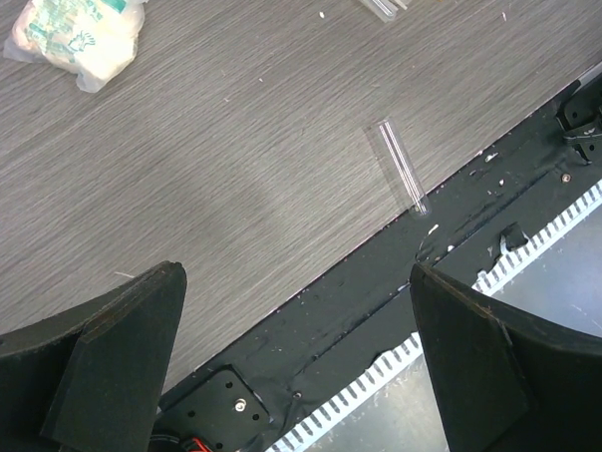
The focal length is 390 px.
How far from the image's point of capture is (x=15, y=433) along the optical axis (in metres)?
0.064

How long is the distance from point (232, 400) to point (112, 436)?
0.282 m

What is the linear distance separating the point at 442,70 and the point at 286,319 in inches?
10.88

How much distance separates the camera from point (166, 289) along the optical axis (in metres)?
0.129

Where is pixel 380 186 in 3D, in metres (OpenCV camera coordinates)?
(0.074, -0.037, 0.365)

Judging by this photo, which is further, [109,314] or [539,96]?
[539,96]

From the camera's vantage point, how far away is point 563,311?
418 mm

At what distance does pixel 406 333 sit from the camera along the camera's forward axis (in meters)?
0.381

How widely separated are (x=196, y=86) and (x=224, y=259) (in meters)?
0.148

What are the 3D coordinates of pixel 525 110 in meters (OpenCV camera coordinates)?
(0.228, -0.117, 0.390)

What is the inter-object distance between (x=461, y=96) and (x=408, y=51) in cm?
6.9

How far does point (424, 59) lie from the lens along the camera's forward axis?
0.364 meters

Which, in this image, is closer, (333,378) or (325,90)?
(325,90)

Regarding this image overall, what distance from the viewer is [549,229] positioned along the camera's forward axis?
406mm

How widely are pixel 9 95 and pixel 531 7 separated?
18.74 inches

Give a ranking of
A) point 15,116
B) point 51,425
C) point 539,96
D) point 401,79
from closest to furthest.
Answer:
point 51,425 → point 15,116 → point 401,79 → point 539,96

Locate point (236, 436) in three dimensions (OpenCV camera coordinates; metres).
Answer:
(-0.059, 0.192, 0.356)

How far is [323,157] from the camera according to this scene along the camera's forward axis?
352 millimetres

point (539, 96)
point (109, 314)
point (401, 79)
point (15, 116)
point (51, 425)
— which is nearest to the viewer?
point (51, 425)

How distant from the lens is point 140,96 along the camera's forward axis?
0.318 metres

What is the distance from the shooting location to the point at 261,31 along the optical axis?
332 mm

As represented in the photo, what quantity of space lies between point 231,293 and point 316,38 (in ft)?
0.776

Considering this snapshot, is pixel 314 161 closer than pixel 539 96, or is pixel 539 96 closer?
pixel 314 161
